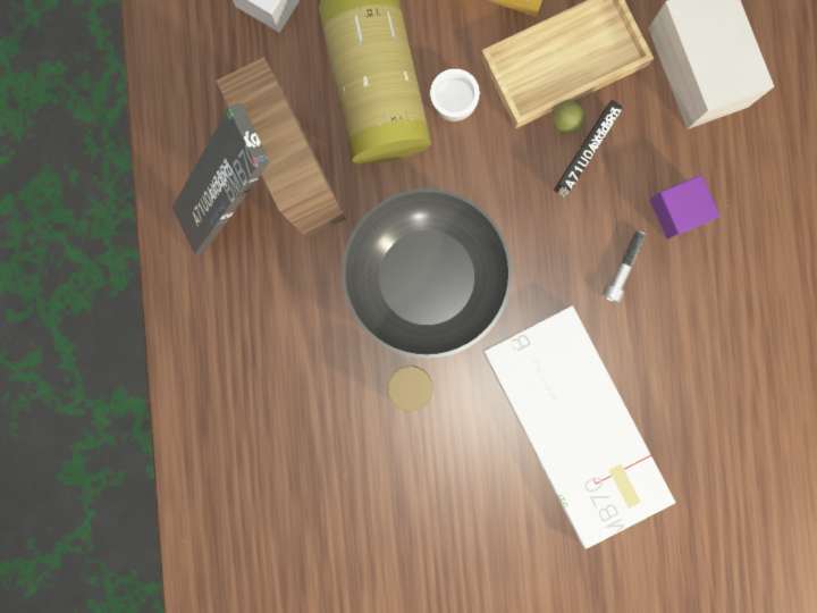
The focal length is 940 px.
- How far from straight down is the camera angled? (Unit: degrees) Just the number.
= 3
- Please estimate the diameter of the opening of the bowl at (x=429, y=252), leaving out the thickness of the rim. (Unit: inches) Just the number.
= 5
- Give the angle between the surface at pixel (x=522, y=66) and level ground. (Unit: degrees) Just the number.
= 0
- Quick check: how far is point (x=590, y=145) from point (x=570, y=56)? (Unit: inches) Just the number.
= 3
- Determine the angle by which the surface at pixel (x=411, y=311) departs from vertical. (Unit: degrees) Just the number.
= 90
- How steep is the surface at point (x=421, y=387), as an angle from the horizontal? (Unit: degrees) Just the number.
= 0
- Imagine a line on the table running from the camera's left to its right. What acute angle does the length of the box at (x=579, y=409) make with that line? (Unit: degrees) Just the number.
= 63
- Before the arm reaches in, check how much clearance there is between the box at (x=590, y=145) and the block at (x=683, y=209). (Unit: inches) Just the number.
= 2
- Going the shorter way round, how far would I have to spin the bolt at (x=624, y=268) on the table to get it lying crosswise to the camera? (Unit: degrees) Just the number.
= 65
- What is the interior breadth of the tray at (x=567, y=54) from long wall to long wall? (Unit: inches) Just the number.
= 2
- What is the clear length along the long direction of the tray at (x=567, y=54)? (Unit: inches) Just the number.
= 4
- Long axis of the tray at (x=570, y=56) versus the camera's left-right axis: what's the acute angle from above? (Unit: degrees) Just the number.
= 25
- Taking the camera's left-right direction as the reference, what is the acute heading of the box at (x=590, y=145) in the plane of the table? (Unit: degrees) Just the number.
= 57
